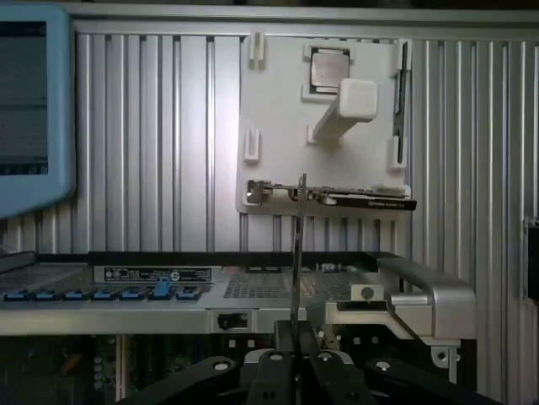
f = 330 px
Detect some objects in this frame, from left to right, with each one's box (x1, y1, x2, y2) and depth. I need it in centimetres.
light blue monitor: [0, 5, 75, 219], 35.2 cm
white plastic fixture: [236, 34, 409, 219], 38.6 cm

